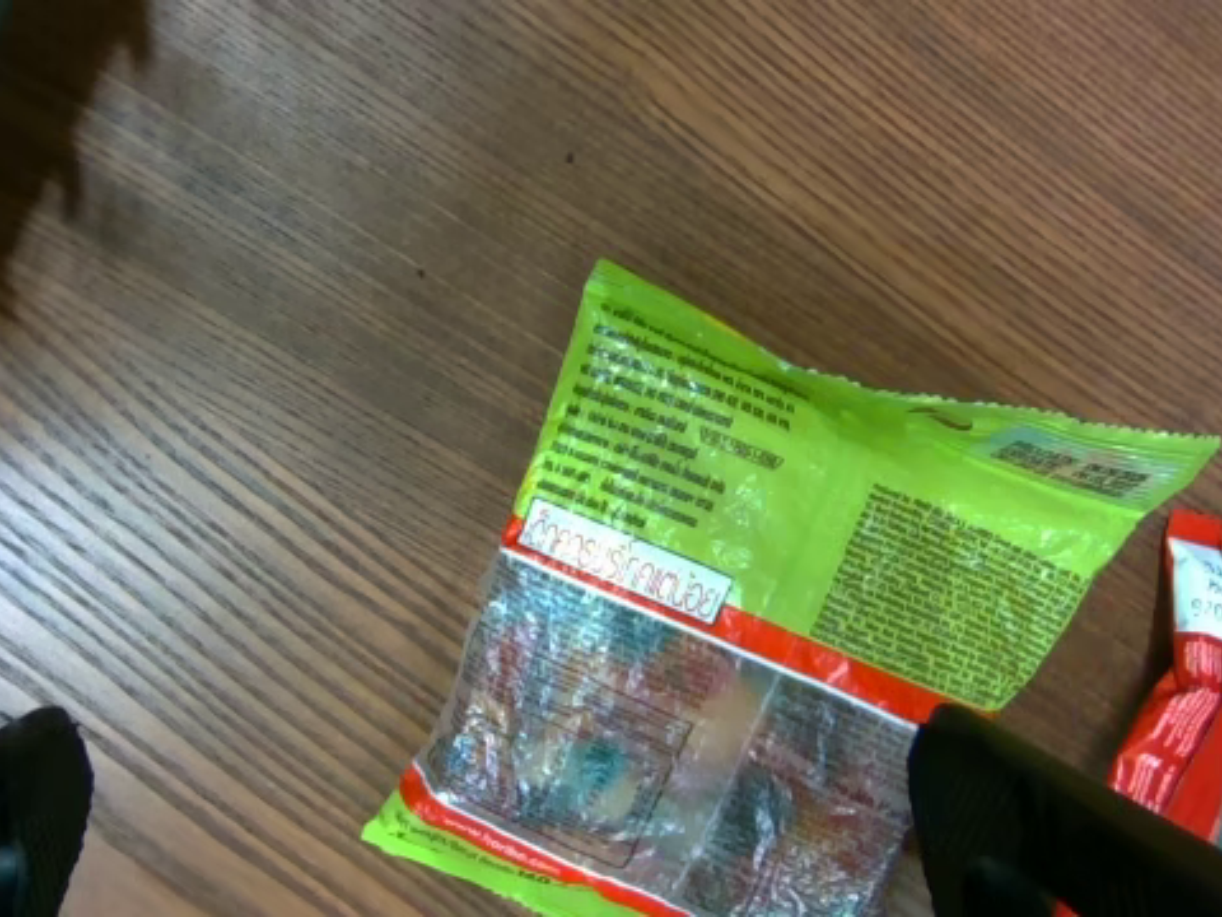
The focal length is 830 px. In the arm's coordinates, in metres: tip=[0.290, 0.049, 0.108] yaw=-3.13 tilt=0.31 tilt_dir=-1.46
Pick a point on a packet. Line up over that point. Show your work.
Packet: at (803, 551)
Going straight down, the gripper lands at: (516, 535)
Gap right in the image: about 0.066 m
Gap up in the image: about 0.000 m
Image right, in the arm's axes = (cos(yaw), sin(yaw)) = (cos(-3.13), sin(-3.13)) = (-1.000, -0.012)
Image up, in the arm's axes = (-sin(yaw), cos(yaw)) = (0.012, -1.000)
Move = gap right * image right + gap up * image up = 0.066 * (-1.000, -0.012) + 0.000 * (0.012, -1.000) = (-0.066, -0.001) m
Target = tip + move = (0.290, 0.049) + (-0.066, -0.001) = (0.224, 0.048) m
Distance to move = sqrt((-0.066)^2 + (-0.001)^2) = 0.066 m
Lined up before the move (within 0.02 m)? 0.066 >= 0.02, so no
